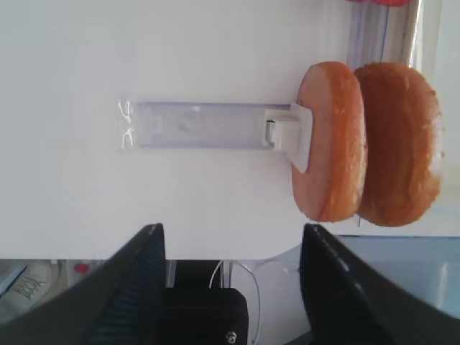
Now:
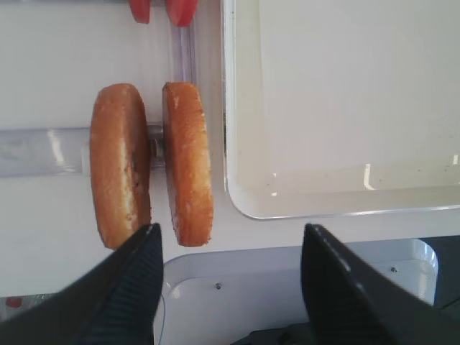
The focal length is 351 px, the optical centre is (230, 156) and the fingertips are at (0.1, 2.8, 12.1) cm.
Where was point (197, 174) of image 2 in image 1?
[433, 155]
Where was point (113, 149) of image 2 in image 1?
[357, 125]
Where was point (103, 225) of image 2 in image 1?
[334, 197]
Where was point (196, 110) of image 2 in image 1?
[429, 91]
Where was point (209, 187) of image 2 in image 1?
[440, 170]
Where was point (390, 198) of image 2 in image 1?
out of view
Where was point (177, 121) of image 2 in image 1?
[411, 102]
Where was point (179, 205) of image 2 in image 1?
[409, 185]
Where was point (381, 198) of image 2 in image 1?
out of view
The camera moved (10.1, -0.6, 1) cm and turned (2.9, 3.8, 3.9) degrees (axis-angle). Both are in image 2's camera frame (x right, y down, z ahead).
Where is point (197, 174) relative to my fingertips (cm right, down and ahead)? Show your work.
Same point in image 1: (433, 155)
Lens distortion: small
Without the rotation = (433, 155) rotated by (-2.9, -3.8, -3.9) degrees = (403, 160)
Disparity in x = 403 - 197 = 206 px
Pixels from centre = 403 - 230 = 173 px
Depth = (focal length · move right - pixels from centre · move ahead) / disparity = (351 · 10.1 - 173 · 1) / 206 = (3545.1 - 173) / 206 = 3372.1 / 206 = 16.4 cm
Right of the camera = (x - centre x) · depth / focal length = (197 - 230) · 16.4 / 351 = -1.5 cm
Down from the camera = (y - centre y) · depth / focal length = (174 - 156) · 16.4 / 351 = 0.8 cm
From the fingertips = (right, down, depth) - fingertips = (-1.5, 0.8, 16.4) - (0.1, 2.8, 12.1) = (-1.6, -2.0, 4.3) cm
Between the fingers? no
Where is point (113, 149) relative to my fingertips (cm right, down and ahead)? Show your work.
Same point in image 1: (357, 125)
Lens distortion: small
Without the rotation = (357, 125) rotated by (-2.9, -3.8, -3.9) degrees = (329, 136)
Disparity in x = 329 - 113 = 216 px
Pixels from centre = 329 - 230 = 99 px
Depth = (focal length · move right - pixels from centre · move ahead) / disparity = (351 · 10.1 - 99 · 1) / 216 = (3545.1 - 99) / 216 = 3446.1 / 216 = 16.0 cm
Right of the camera = (x - centre x) · depth / focal length = (113 - 230) · 16.0 / 351 = -5.3 cm
Down from the camera = (y - centre y) · depth / focal length = (149 - 156) · 16.0 / 351 = -0.3 cm
From the fingertips = (right, down, depth) - fingertips = (-5.3, -0.3, 16.0) - (0.1, 2.8, 12.1) = (-5.4, -3.1, 3.9) cm
Between the fingers? no
